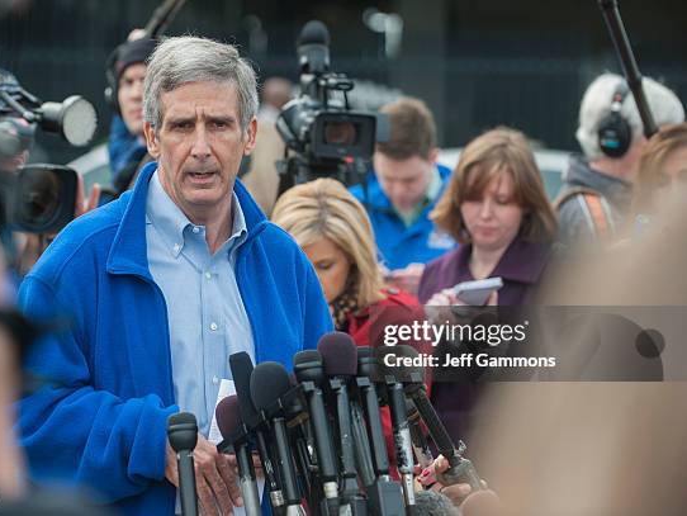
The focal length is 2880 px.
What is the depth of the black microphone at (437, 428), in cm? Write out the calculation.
Edges: (400, 345), (472, 490)
Real span across the view ≈ 29.2 cm
Apparent span = √((472 − 400)² + (490 − 345)²) = 162 px
Distance from the camera = focal length × real span ÷ apparent span = 2880 × 29.2 ÷ 162 = 519.1 cm
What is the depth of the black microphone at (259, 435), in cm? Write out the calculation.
Edges: (238, 352), (273, 515)
Real span across the view ≈ 28.4 cm
Apparent span = √((273 − 238)² + (515 − 352)²) = 167 px
Distance from the camera = focal length × real span ÷ apparent span = 2880 × 28.4 ÷ 167 = 489.8 cm
